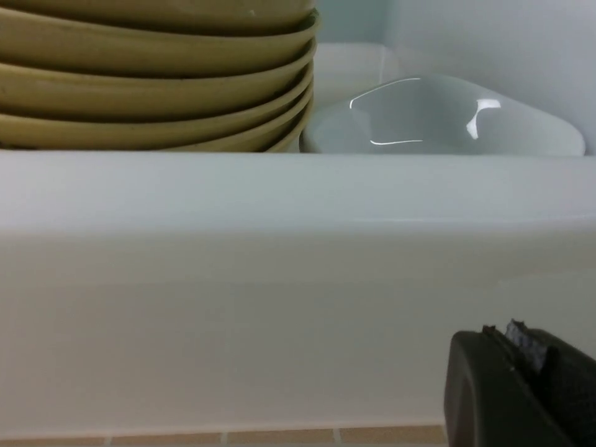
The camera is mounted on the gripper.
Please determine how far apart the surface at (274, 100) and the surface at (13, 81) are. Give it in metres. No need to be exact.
Around 0.10 metres.
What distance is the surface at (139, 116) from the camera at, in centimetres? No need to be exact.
Around 19 centimetres.
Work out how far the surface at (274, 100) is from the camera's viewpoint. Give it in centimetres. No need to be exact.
Around 23 centimetres.
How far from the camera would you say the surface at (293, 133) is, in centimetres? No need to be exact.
Around 25 centimetres.
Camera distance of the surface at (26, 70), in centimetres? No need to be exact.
Around 17 centimetres.
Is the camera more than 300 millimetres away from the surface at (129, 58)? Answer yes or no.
No.
